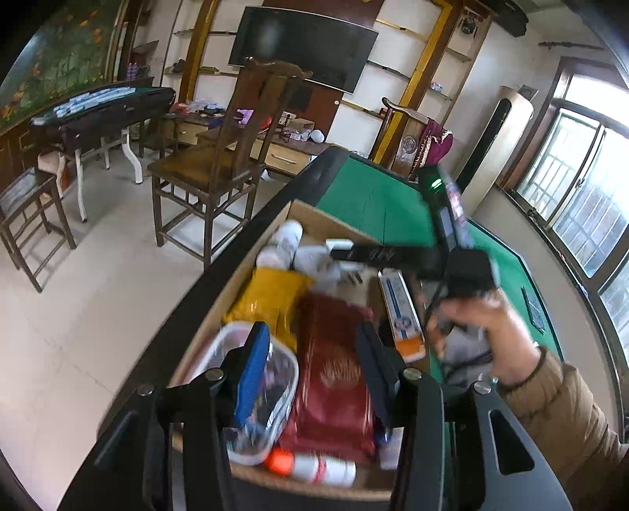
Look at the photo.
- Along the viewing direction, how far away is point (x=381, y=412) in centimetres? Answer in JSON.
- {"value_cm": 6.9}
- Kindly provide the distance between point (x=200, y=345) and point (x=272, y=87). [centimetres] Answer in JSON.
- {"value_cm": 85.3}
- How much is the distance from point (x=395, y=399) to point (x=381, y=412) in centimetres? Answer in JSON.
- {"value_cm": 0.8}
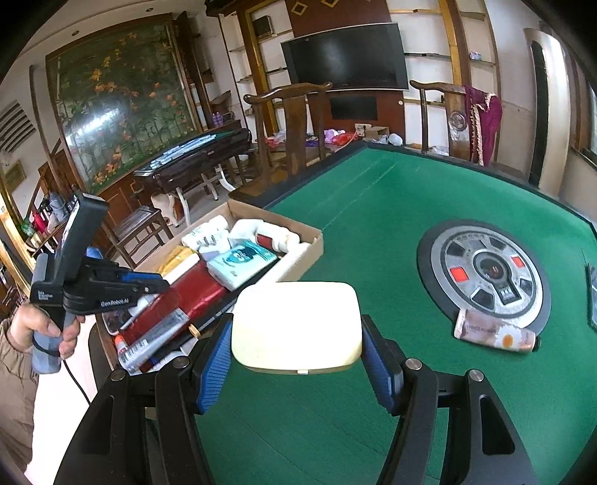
- Along the viewing direction, how far away is point (x=451, y=381) in centimetres? Answer in JSON.
- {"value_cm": 6.4}
- Kindly provide the distance between point (x=299, y=351) and point (x=347, y=173). [centimetres] Answer in JSON.
- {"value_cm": 50.2}
- How much is the distance from point (x=353, y=206) to point (x=457, y=136) in centimetres? Answer in JSON.
- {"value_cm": 95.7}
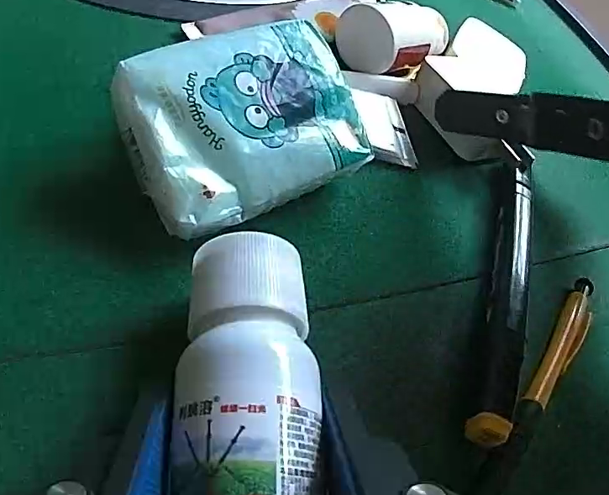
- Along the viewing direction, how far away is point (x=385, y=386) in centimetres? Answer in JSON.
- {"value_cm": 15.3}
- Kindly provide the distance between point (x=521, y=289) and point (x=546, y=192). [centimetres] Answer in JSON.
- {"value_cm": 9.5}
- How much is the distance from point (x=408, y=35) to point (x=254, y=200) in centimetres? Answer in JSON.
- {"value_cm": 12.3}
